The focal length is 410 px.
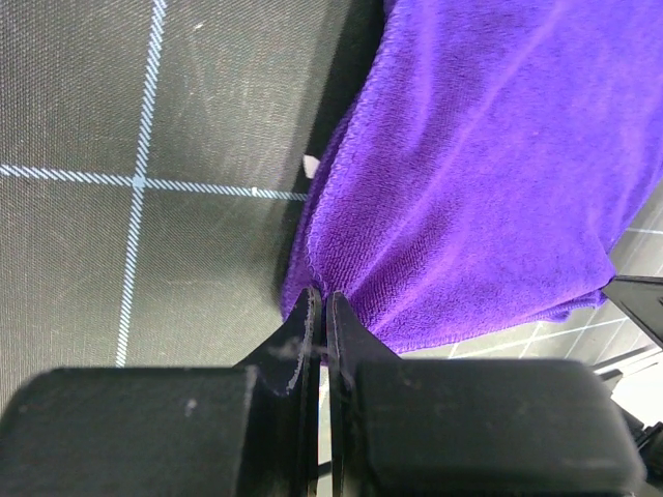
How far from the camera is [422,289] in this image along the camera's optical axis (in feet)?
0.638

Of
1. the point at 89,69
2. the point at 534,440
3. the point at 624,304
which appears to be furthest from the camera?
the point at 624,304

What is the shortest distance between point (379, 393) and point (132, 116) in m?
0.110

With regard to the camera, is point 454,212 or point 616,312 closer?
point 454,212

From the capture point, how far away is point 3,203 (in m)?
0.106

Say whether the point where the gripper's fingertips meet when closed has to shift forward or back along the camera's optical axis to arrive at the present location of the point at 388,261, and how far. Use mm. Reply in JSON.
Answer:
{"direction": "forward", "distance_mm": 26}

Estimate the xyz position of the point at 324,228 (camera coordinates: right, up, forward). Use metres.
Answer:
(-0.003, 0.008, 0.153)

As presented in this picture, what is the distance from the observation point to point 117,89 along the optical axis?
0.107 m

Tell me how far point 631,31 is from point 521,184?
3.56 inches

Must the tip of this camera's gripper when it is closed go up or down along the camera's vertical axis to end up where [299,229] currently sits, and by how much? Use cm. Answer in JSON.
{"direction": "up", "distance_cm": 2.6}

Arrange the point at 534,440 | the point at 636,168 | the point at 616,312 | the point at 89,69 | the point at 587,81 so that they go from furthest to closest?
the point at 616,312 > the point at 636,168 > the point at 587,81 > the point at 89,69 > the point at 534,440

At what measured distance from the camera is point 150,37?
105 millimetres

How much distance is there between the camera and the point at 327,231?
0.506 ft

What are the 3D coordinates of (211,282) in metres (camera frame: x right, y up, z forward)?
(-0.045, -0.012, 0.152)

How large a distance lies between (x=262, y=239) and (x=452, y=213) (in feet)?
0.292

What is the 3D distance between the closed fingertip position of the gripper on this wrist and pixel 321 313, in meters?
0.029

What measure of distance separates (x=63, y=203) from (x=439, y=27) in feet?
0.439

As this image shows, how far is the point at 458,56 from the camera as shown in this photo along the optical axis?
0.150m

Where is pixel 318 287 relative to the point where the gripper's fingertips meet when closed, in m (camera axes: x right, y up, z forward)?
(-0.002, 0.004, 0.009)

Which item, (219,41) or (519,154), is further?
(519,154)

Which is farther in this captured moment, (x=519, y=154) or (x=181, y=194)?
(x=519, y=154)

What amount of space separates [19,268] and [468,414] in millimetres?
131

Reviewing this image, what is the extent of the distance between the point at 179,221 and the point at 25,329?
5.7 centimetres

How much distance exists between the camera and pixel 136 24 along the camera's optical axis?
102 millimetres

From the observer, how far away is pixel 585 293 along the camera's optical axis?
293mm

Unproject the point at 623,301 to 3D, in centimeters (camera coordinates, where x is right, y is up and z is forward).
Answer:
(22.0, -3.9, 30.5)

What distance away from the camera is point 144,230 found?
5.08 inches
